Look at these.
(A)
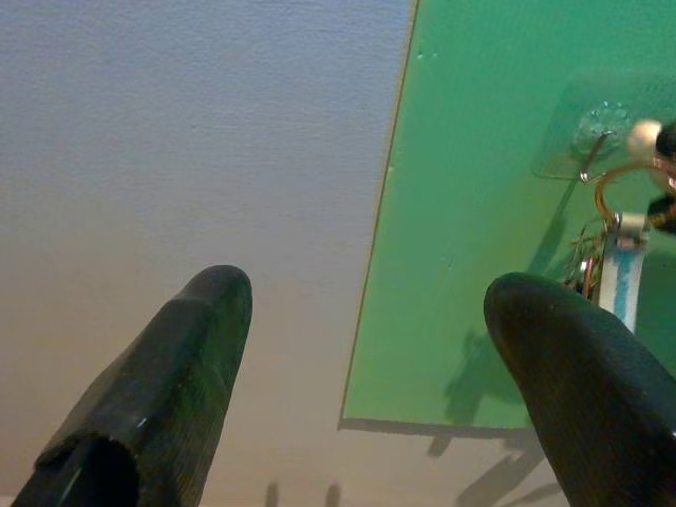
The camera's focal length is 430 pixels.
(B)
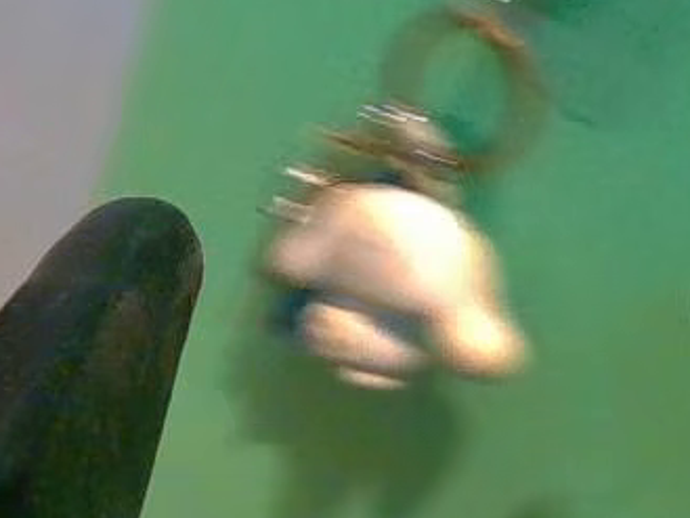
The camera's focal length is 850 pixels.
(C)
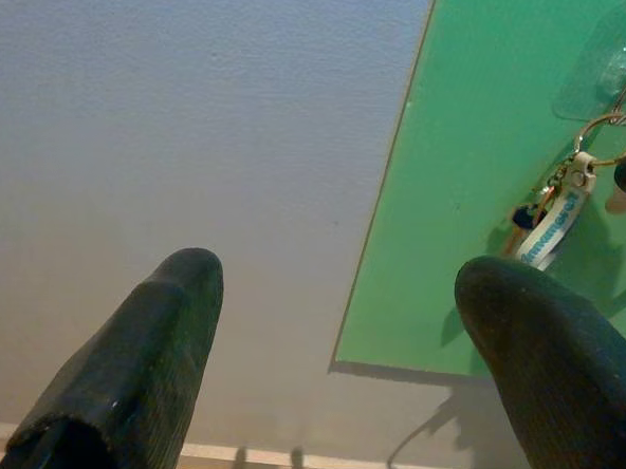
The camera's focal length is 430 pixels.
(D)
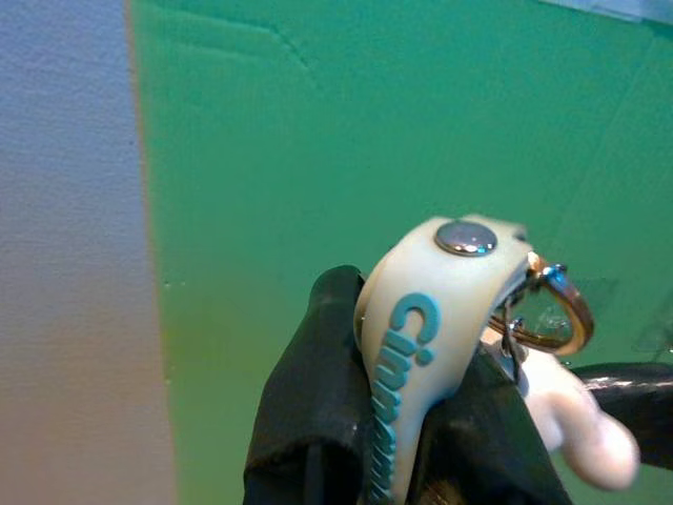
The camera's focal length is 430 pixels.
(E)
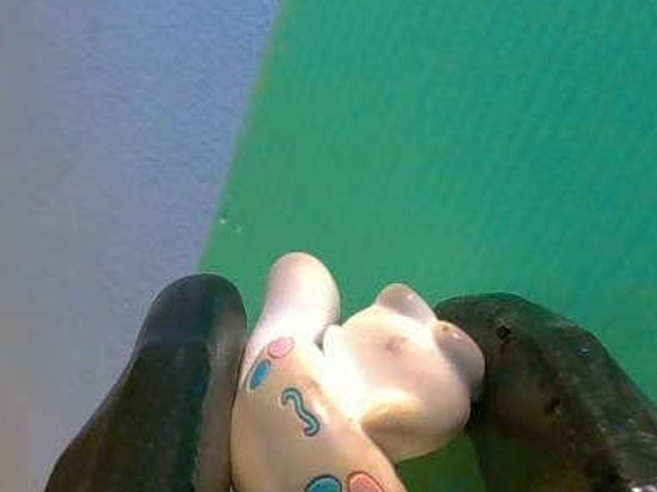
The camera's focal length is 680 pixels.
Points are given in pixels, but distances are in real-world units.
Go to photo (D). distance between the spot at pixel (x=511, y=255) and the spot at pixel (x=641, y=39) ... 16.5 cm
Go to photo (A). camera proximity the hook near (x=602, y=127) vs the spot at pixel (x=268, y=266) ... the hook near (x=602, y=127)
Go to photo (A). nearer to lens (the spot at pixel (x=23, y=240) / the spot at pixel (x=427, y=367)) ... the spot at pixel (x=23, y=240)
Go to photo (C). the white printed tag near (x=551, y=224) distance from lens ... 25.8 cm
